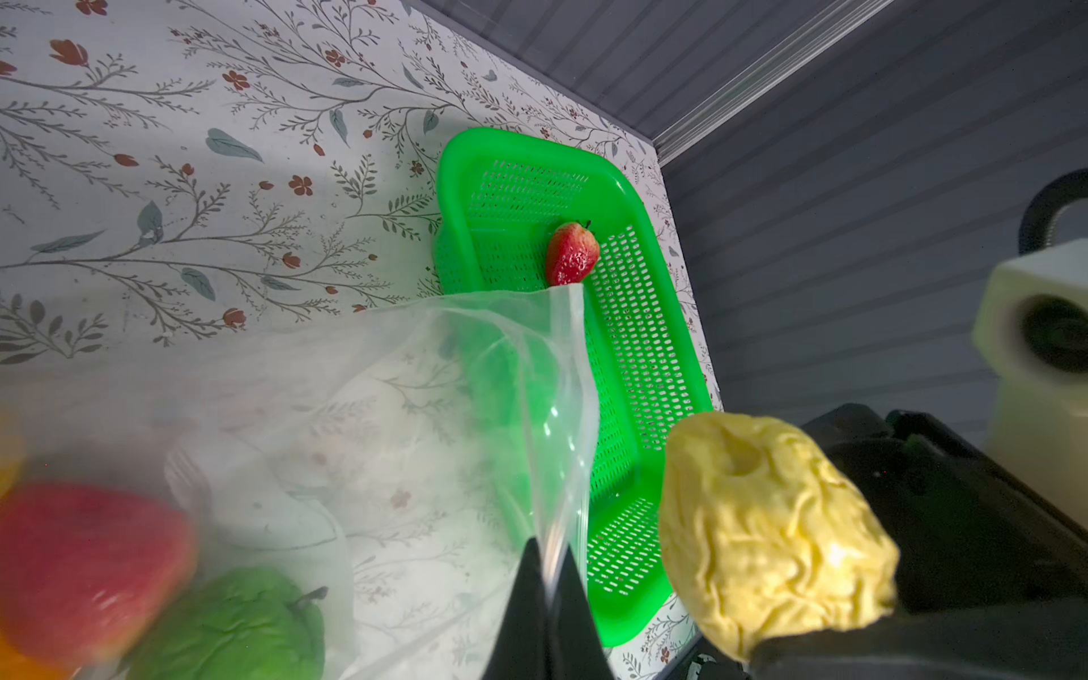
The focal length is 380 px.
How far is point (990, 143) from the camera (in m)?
0.47
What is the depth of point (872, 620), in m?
0.10
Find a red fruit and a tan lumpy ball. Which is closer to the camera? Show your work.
Red fruit: at (572, 249), depth ≈ 41.7 cm
Tan lumpy ball: at (780, 556), depth ≈ 9.7 cm
Compare the depths: 9.7 < 41.7
Closer: tan lumpy ball
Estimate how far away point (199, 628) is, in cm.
15.6
